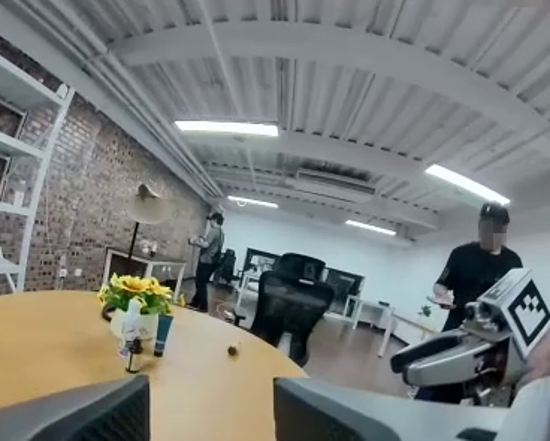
In camera coordinates, point <162, 256> has a depth of 3.37 metres.
The z-distance from the camera to point <102, 91> is 2.08 metres.
The range from the camera to point <103, 335> is 0.43 metres.
In camera coordinates, point <272, 272> has a depth of 1.37 metres.
The actual distance between point <103, 335> and point <102, 91> is close to 2.97 metres.
From the look of it, point <289, 274> is 1.37 metres from the camera.
In camera coordinates, point <53, 114> has a depth of 1.51 metres.
From the look of it, point <168, 271> is 4.45 metres from the camera.
